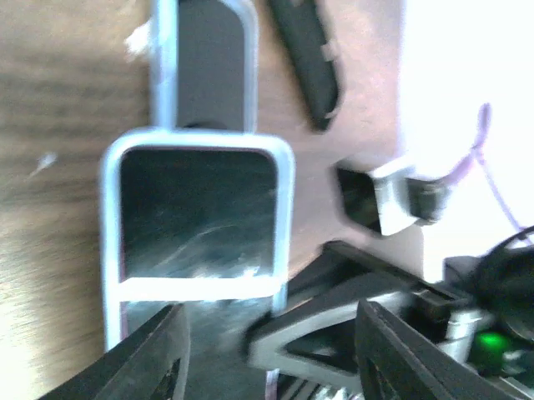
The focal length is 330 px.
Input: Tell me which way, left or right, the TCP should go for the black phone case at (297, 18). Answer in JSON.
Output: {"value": "right"}
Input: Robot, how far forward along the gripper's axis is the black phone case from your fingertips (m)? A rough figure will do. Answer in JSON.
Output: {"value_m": 0.26}
